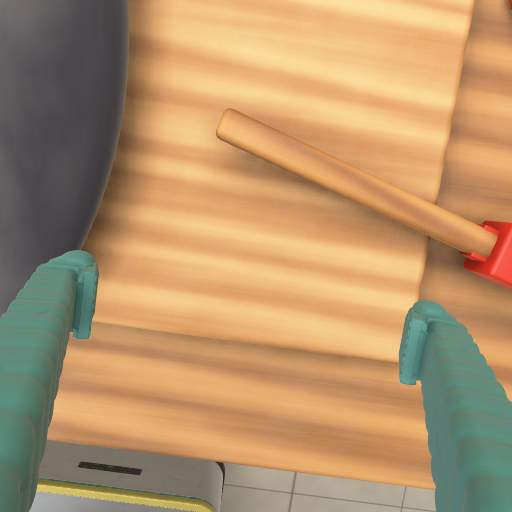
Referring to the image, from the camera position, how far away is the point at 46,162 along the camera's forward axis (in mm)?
367

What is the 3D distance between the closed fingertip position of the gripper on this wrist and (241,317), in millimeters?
156

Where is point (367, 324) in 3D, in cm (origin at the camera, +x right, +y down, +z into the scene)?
(10.8, 6.6, 45.7)

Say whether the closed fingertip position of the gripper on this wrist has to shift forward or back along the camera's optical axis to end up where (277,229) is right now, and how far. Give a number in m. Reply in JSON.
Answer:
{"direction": "forward", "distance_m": 0.144}

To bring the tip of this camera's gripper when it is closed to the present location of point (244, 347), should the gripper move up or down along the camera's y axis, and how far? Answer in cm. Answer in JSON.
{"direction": "down", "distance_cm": 5.8}

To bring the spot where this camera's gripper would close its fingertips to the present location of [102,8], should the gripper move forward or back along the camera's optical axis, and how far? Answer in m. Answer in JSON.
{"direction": "forward", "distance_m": 0.060}

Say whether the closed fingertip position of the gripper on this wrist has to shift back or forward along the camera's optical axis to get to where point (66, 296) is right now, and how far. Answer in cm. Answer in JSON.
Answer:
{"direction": "back", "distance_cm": 8.8}

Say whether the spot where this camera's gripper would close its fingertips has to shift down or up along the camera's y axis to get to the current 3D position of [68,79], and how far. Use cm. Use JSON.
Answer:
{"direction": "up", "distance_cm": 17.0}

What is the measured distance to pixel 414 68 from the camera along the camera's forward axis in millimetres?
430

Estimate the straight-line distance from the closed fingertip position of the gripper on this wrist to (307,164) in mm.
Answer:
157

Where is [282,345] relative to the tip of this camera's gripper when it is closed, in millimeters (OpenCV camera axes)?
(29, 52, 158)

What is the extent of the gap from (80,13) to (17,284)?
219mm

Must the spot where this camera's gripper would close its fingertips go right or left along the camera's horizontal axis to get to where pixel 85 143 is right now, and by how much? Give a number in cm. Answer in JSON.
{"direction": "left", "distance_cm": 13.0}

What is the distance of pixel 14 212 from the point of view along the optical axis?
375 mm

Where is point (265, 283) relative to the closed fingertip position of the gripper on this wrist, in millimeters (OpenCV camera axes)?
(12, -9, 150)

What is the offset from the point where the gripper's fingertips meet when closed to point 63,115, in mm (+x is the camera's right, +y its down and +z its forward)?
(-145, -144, 62)

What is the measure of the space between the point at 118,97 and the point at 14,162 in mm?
95

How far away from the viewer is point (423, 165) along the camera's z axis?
1.444 feet

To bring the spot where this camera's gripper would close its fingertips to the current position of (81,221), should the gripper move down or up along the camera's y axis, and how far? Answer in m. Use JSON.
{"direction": "up", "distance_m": 0.063}

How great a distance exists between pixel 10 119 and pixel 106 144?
0.072 meters
